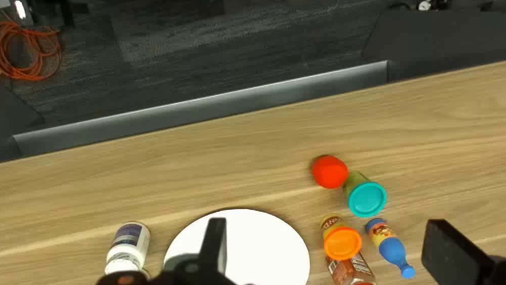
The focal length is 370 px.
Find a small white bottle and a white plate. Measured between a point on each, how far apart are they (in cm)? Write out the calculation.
Small white bottle: pixel (130, 243), depth: about 47.3 cm
White plate: pixel (267, 265), depth: about 57.5 cm
Offset across the image: about 18.5 cm
Depth offset = 57.5 - 47.3 = 10.2 cm
Total distance = sqrt(offset across the image^2 + depth offset^2) = sqrt(18.5^2 + 10.2^2) = 21.1 cm
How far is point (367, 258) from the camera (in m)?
0.594
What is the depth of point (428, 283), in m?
0.632
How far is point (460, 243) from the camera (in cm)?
13.3
